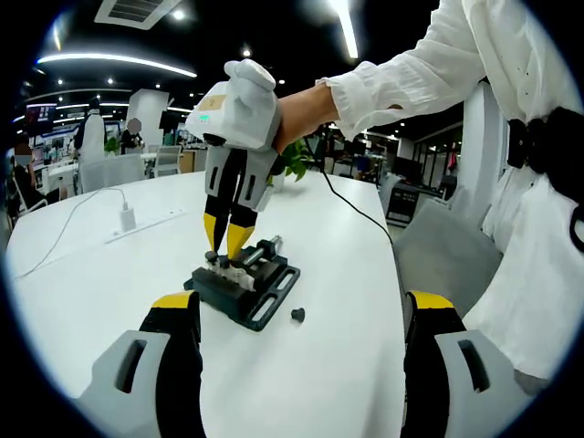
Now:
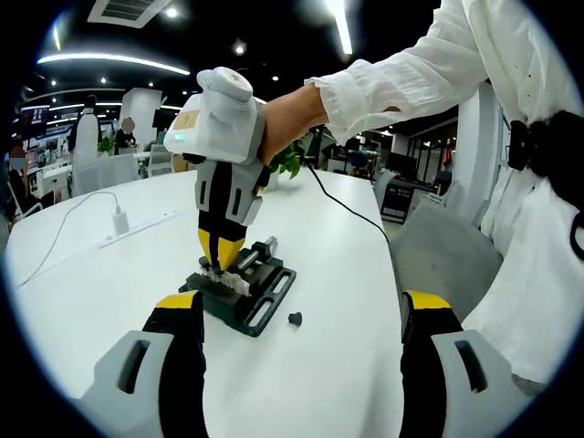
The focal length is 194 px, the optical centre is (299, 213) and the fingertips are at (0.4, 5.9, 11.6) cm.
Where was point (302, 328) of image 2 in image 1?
[304, 324]
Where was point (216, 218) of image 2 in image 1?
[227, 204]
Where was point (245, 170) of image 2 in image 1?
[259, 157]
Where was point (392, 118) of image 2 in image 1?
[395, 115]
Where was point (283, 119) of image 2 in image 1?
[297, 112]
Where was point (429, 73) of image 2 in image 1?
[427, 74]
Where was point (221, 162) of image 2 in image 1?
[235, 150]
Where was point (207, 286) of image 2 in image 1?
[212, 280]
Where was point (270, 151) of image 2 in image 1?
[285, 141]
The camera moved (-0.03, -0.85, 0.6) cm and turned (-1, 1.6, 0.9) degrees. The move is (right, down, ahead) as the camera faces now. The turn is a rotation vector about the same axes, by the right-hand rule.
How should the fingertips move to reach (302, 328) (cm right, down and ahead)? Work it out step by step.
Same point in image 1: (304, 324)
Lens distortion: too large to triangulate
Depth by eye: about 21.8 cm
Right of the camera: about 0.4 cm
Down from the camera: about 14.9 cm
Offset = (right, down, depth) - fingertips = (0.4, 14.9, 21.8) - (0.4, 5.9, 11.6) = (0.0, 9.0, 10.2) cm
Between the fingers? no
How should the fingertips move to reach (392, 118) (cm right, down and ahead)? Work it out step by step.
Same point in image 1: (395, 115)
Lens distortion: too large to triangulate
Depth by eye: about 17.4 cm
Right of the camera: about 10.2 cm
Down from the camera: about -10.3 cm
Offset = (right, down, depth) - fingertips = (10.2, -10.3, 17.4) - (0.4, 5.9, 11.6) = (9.8, -16.2, 5.8) cm
Between the fingers? no
